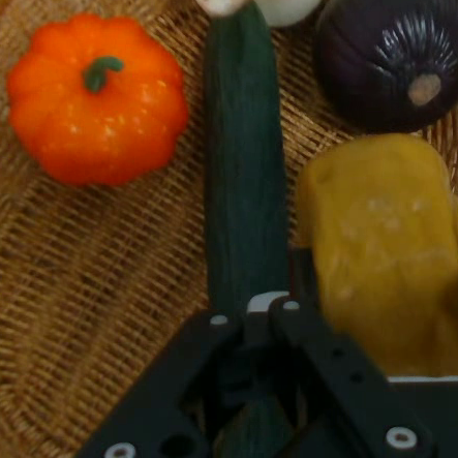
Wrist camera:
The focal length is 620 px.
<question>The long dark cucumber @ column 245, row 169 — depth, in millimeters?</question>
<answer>~274 millimeters.</answer>
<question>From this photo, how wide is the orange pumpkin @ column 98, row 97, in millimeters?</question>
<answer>~76 millimeters.</answer>
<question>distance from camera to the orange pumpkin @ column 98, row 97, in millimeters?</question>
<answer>~273 millimeters.</answer>
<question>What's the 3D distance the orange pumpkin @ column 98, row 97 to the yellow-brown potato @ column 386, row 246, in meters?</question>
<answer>~0.158 meters.</answer>
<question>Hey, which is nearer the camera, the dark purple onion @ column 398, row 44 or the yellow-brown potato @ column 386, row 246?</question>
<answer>The yellow-brown potato.</answer>
